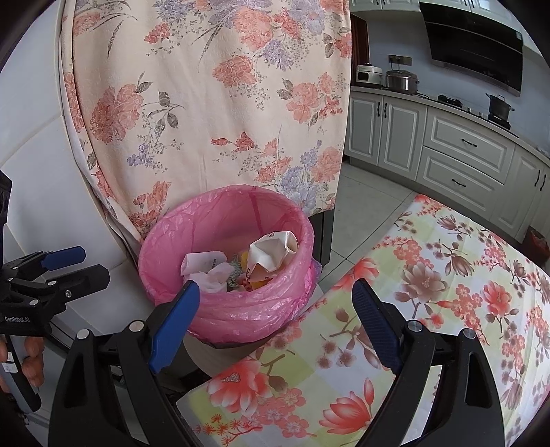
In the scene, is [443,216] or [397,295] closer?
[397,295]

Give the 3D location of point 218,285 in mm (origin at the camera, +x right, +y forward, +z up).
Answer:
(-92, 318, -93)

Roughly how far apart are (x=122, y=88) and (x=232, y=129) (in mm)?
239

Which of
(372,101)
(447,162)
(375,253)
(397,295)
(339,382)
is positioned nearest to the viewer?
(339,382)

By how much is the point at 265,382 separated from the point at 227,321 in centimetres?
8.8

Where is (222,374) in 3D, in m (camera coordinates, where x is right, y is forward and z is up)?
(-0.063, 0.198, -0.173)

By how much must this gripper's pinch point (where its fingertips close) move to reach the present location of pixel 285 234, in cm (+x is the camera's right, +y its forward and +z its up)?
(0.9, 11.2, 2.8)

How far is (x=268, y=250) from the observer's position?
0.253 metres

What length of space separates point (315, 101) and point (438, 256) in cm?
46.4

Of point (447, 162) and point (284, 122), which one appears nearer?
point (284, 122)

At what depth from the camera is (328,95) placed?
500mm

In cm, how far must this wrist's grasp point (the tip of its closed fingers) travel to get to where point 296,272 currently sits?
8.6

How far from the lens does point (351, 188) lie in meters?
1.636

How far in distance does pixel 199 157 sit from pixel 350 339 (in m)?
0.402

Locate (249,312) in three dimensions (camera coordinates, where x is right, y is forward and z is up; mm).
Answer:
(-26, 187, -80)

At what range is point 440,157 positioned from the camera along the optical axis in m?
1.177

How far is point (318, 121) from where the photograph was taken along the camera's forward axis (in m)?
0.528

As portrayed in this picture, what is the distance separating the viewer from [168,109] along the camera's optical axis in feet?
0.990

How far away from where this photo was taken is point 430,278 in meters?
0.256

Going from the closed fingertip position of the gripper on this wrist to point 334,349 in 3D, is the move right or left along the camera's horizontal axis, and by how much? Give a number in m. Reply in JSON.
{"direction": "right", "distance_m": 0.067}

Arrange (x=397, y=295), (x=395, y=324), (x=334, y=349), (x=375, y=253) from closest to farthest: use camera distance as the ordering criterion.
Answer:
(x=395, y=324) → (x=334, y=349) → (x=397, y=295) → (x=375, y=253)

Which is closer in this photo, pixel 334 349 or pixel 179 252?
pixel 334 349

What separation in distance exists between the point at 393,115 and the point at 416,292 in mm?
1634

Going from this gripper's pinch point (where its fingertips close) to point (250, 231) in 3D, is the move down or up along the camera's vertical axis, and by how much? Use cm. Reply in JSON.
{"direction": "up", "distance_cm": 2.7}

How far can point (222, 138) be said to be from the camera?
0.398 metres

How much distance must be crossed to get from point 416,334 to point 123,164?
39.1 cm

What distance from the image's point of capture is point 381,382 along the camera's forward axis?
0.166 m
